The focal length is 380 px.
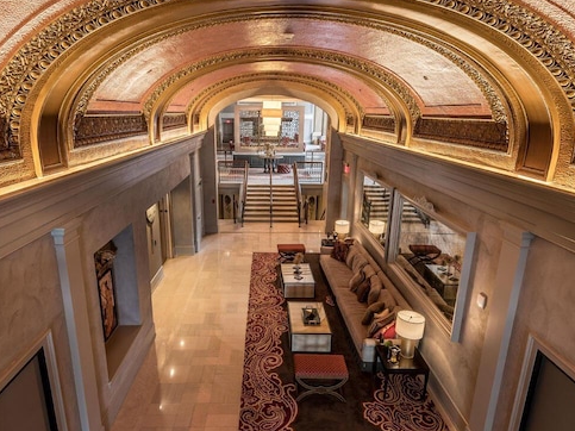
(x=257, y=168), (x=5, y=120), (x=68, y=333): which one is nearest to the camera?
(x=5, y=120)

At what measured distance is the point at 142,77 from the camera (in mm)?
5842

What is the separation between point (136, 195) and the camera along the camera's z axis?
640 cm

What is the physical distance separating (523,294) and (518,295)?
0.20 ft

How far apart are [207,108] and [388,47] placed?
819 cm

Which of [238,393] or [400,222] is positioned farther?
[400,222]

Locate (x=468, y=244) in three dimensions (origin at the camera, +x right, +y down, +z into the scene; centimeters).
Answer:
(245, 39, 512)

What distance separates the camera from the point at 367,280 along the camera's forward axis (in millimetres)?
8471

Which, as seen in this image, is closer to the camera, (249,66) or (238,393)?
(238,393)

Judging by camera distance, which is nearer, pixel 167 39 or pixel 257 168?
pixel 167 39

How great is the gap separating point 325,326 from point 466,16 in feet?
18.2

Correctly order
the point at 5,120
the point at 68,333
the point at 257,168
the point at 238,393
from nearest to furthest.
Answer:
1. the point at 5,120
2. the point at 68,333
3. the point at 238,393
4. the point at 257,168

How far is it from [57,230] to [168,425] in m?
3.37

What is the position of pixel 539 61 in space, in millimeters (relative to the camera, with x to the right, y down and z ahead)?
(2230, -1362, 3269)

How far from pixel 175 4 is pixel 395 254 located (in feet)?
21.6

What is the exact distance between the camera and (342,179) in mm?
13322

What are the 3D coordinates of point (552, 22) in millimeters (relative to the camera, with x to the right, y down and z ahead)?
(2054, -1497, 2848)

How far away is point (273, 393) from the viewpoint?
6307mm

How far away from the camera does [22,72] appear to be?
3302mm

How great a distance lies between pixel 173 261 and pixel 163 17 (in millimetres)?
9089

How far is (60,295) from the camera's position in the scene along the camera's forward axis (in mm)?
4213

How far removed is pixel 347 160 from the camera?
40.6 ft

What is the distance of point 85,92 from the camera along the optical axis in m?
4.40
